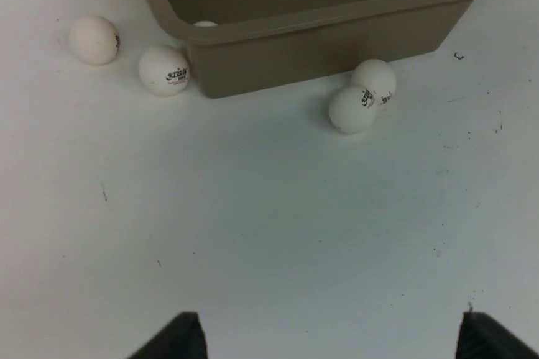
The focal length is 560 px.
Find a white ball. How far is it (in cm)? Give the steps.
Location: (95, 41)
Edges: (94, 15), (94, 64)
Size in pixels = 64 − 15 = 49 px
True size ≈ 3.9 cm
Depth = focal length × true size ÷ size in pixels = 560 × 3.9 ÷ 49 = 44.6 cm
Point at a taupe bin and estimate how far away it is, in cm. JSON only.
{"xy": [302, 29], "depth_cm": 42.1}
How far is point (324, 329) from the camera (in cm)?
36.5
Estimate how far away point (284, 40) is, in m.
0.425
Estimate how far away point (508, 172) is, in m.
0.475
